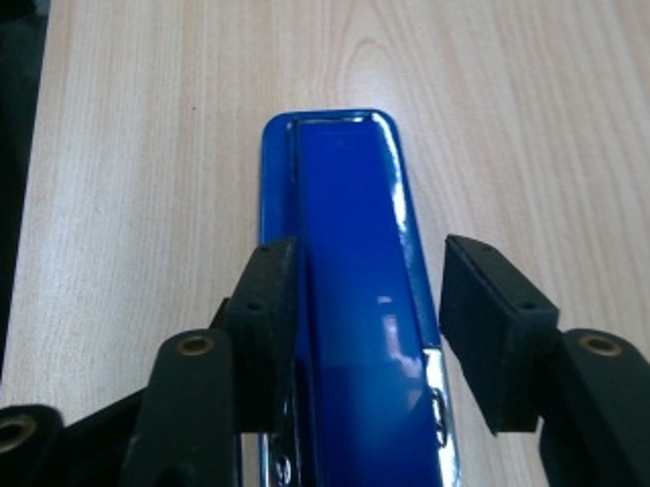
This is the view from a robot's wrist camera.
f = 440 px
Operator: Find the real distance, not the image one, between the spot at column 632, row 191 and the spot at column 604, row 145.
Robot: 0.8 inches
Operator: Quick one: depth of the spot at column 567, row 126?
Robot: 6.7 inches
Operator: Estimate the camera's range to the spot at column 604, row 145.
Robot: 6.6 inches
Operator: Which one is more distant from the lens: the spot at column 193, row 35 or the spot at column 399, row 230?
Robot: the spot at column 193, row 35
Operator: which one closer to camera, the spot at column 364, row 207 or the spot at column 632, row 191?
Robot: the spot at column 364, row 207
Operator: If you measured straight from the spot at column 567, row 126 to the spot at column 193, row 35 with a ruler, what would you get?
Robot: 6.0 inches
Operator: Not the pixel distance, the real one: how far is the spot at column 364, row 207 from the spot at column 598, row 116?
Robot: 4.3 inches
